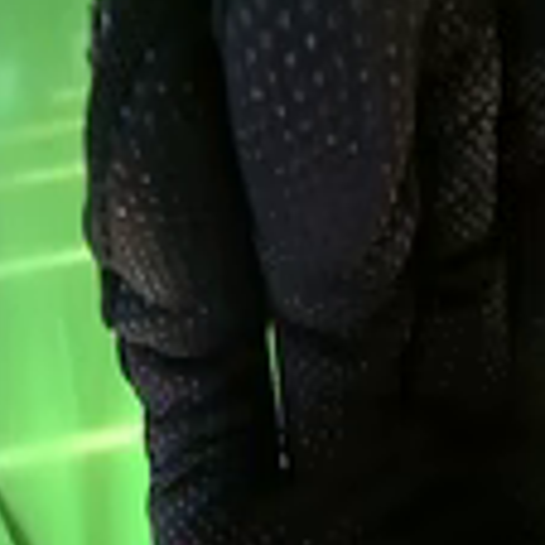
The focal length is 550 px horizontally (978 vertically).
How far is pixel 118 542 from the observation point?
91.6 centimetres

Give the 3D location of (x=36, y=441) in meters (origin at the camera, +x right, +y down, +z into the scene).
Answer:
(-0.344, 0.140, 0.885)

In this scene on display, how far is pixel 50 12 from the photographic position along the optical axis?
30.34 inches

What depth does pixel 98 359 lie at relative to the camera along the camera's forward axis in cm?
86.5

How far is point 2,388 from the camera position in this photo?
0.870 meters

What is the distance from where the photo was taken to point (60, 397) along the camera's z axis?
0.874 m

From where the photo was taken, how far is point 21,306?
850 millimetres

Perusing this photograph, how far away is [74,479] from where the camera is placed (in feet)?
2.944

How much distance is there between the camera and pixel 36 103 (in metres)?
0.797

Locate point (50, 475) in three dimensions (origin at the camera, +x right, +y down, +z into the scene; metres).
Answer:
(-0.327, 0.170, 0.895)

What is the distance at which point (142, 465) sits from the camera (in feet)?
2.936
